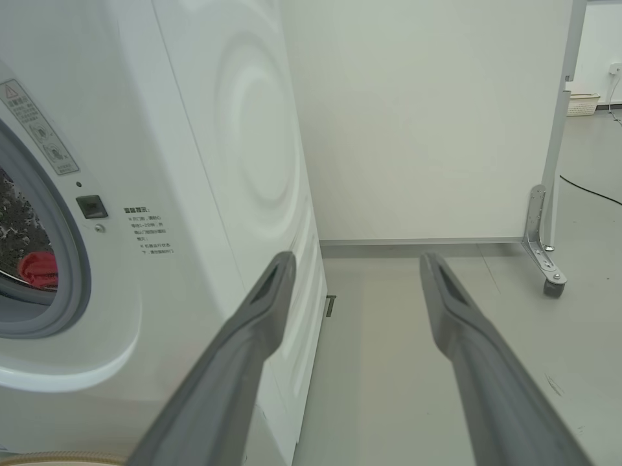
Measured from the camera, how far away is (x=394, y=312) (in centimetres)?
74.2

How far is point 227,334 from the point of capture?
73 mm

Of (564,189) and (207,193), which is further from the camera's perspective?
(564,189)

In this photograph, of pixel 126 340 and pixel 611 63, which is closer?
pixel 126 340

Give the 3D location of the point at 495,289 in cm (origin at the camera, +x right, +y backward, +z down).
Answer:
(46.2, -75.3, 14.3)

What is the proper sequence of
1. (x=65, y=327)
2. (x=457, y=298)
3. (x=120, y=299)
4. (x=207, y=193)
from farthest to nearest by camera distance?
(x=65, y=327)
(x=120, y=299)
(x=207, y=193)
(x=457, y=298)

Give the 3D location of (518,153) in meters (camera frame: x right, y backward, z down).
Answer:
(0.493, -0.703, -0.189)

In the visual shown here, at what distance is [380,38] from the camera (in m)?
0.65

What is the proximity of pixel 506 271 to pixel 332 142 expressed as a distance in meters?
0.57

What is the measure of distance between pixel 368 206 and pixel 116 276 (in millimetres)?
641

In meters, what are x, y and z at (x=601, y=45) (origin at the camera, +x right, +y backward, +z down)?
(2.164, -2.071, -1.410)

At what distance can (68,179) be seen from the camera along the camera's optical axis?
11.07 inches

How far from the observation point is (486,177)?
74.9cm

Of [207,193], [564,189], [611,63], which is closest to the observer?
[207,193]

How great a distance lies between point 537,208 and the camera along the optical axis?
0.75m

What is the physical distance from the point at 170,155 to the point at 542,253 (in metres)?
0.87

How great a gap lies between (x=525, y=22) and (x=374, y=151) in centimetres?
39.8

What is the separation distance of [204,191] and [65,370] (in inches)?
13.10

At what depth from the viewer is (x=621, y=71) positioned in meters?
2.11

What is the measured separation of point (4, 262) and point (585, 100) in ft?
10.69

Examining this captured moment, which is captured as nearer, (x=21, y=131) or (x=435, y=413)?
(x=21, y=131)

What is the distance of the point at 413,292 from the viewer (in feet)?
2.60

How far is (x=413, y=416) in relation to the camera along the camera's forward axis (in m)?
0.52
